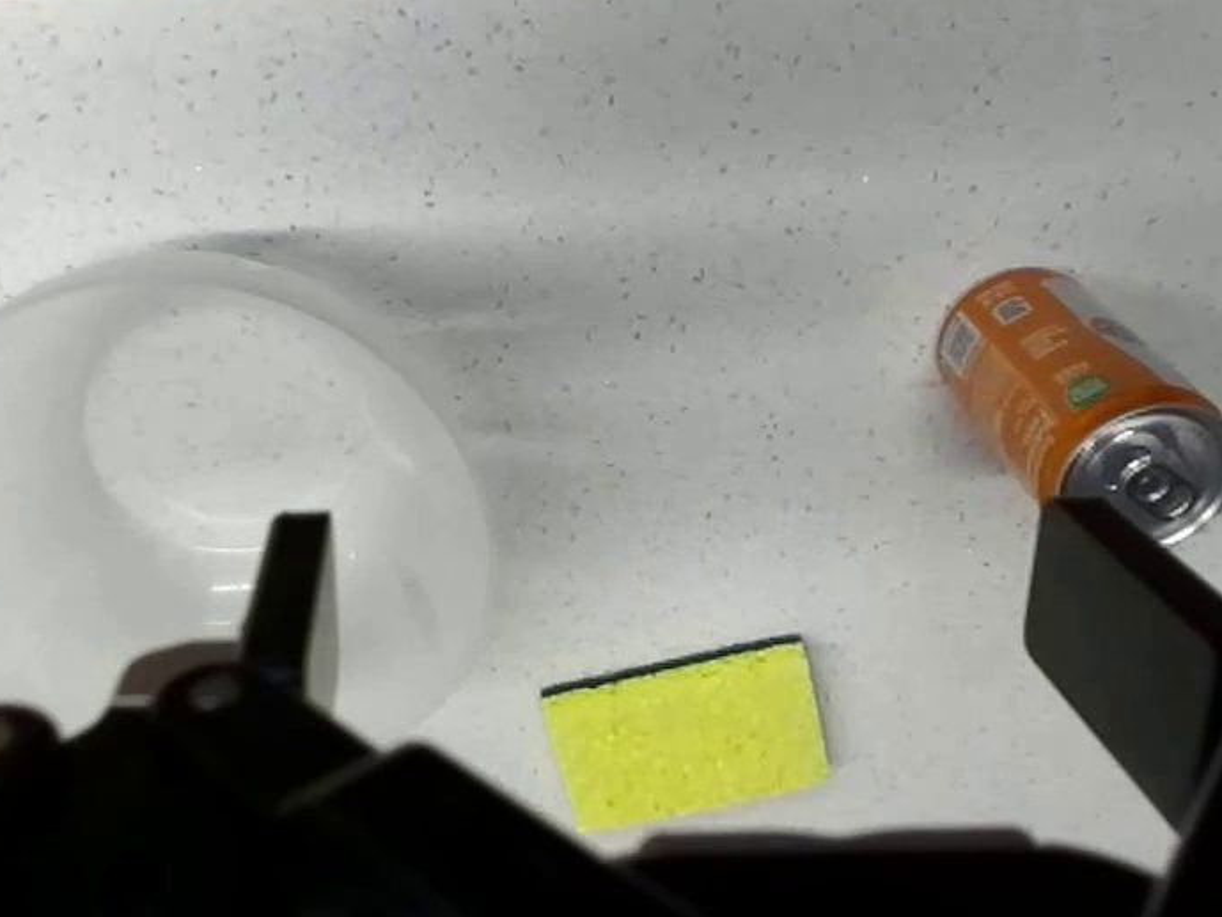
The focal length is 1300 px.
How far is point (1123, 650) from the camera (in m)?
0.140
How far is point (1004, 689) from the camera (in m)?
0.550
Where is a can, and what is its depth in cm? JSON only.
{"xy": [1088, 412], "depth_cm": 38.1}
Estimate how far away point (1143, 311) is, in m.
0.473
